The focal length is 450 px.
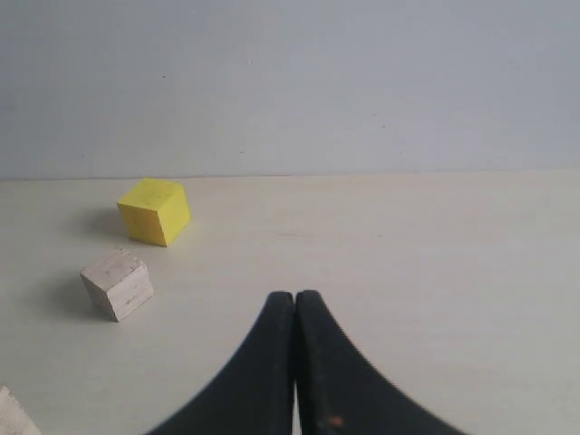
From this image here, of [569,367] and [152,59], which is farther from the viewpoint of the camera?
[152,59]

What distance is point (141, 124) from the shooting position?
2.165 ft

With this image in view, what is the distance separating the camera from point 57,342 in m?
0.472

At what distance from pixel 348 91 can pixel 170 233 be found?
0.303 metres

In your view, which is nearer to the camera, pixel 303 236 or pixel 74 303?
pixel 74 303

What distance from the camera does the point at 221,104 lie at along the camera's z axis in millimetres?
632

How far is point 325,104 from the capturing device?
62.2 cm

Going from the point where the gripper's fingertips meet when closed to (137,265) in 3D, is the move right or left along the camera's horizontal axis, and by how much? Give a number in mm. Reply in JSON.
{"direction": "left", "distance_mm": 165}

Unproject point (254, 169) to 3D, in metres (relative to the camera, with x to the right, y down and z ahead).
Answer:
(-0.053, -0.048, 0.696)

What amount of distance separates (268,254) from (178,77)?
27.1cm

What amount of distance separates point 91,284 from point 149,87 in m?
0.287

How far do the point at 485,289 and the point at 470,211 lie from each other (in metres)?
0.138

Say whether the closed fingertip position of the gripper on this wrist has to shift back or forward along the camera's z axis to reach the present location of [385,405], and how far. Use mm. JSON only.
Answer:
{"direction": "back", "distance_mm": 53}

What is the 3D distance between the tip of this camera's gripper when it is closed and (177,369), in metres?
0.361

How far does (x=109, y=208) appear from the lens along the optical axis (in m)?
0.657

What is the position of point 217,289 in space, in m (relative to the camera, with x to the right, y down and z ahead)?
(-0.081, 0.104, 0.517)

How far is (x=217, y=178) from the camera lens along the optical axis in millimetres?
705

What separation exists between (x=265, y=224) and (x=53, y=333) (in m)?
0.276

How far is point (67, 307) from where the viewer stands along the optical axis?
510mm

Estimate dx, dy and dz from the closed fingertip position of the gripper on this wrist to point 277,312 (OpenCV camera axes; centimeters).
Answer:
(-0.4, -0.8, -1.8)

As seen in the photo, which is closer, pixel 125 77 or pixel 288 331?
pixel 288 331

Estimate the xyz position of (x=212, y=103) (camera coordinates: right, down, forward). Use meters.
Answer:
(-0.107, -0.136, 0.632)

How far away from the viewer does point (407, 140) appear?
2.127ft

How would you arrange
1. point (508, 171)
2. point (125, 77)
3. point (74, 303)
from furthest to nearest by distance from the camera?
1. point (508, 171)
2. point (125, 77)
3. point (74, 303)

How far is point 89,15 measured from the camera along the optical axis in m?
0.568

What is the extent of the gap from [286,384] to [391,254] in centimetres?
48.7

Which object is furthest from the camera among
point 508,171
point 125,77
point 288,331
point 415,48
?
point 508,171
